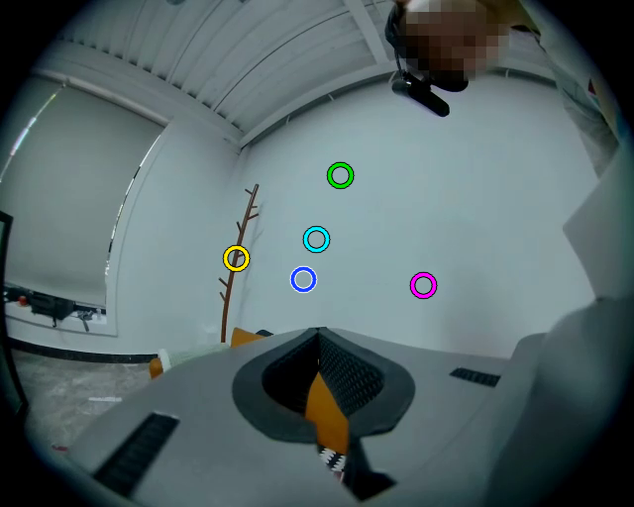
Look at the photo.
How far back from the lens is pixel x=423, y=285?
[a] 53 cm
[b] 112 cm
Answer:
[a] 53 cm
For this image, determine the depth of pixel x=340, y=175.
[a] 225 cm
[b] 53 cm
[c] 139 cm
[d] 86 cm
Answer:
[d] 86 cm
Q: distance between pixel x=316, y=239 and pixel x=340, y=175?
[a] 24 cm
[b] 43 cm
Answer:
[b] 43 cm
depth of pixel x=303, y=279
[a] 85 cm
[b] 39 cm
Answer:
[a] 85 cm
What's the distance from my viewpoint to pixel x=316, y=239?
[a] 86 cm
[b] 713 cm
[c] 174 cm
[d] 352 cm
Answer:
[a] 86 cm
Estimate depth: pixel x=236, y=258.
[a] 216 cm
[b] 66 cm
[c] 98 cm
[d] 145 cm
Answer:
[c] 98 cm
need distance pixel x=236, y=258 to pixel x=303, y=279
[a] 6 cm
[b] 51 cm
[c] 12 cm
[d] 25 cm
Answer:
[b] 51 cm
